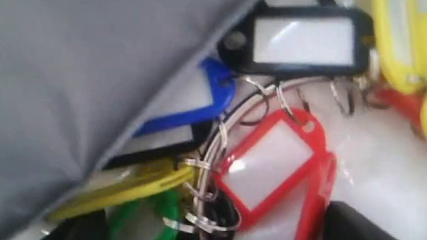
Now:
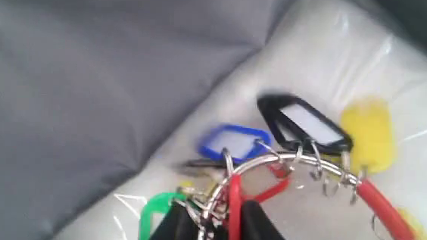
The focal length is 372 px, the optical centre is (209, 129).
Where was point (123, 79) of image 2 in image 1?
[59, 9]
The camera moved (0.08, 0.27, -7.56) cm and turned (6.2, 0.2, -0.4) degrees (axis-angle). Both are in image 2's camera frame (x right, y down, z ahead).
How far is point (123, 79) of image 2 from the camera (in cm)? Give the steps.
Match in image 1: (59, 9)
Lens distortion: small
Corrected for the turn = (59, 9) rotated by (-6.2, -0.2, 0.4) degrees = (62, 51)
Disparity in x = 62 - 123 = -61 px
Pixels from centre = 62 - 209 = -147 px
Depth = (focal length * move right - pixels from centre * move ahead) / disparity = (372 * 0.08 - (-147) * (-7.56)) / (-61) = (29.76 - 1111.32) / (-61) = -1081.56 / (-61) = 17.7 cm
